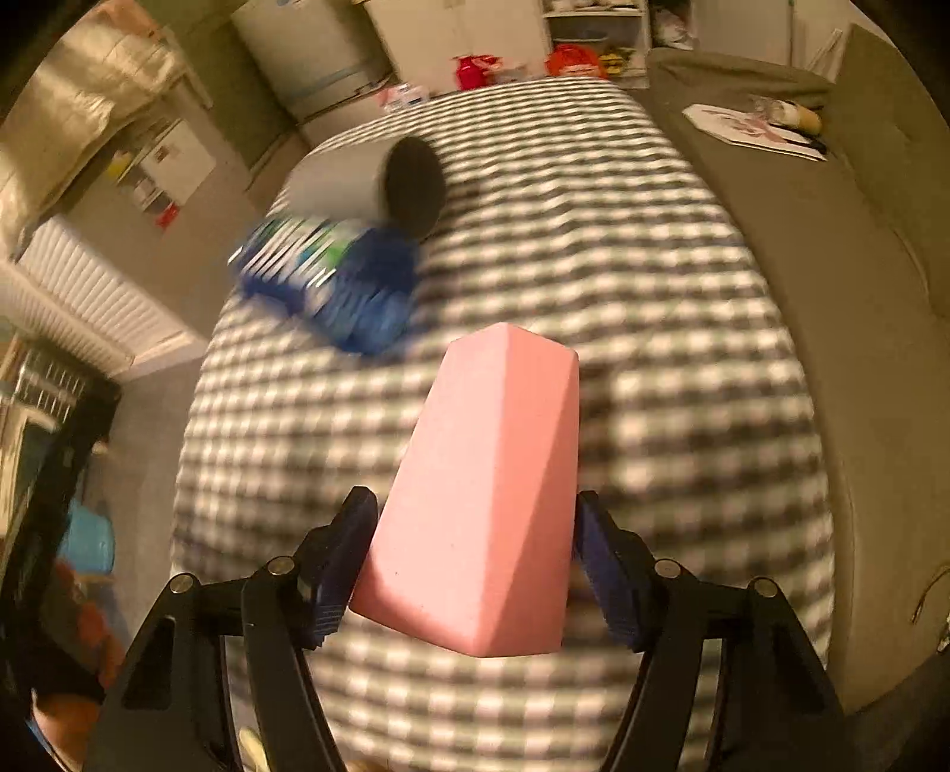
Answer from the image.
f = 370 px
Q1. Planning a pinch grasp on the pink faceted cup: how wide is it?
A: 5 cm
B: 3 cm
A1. A

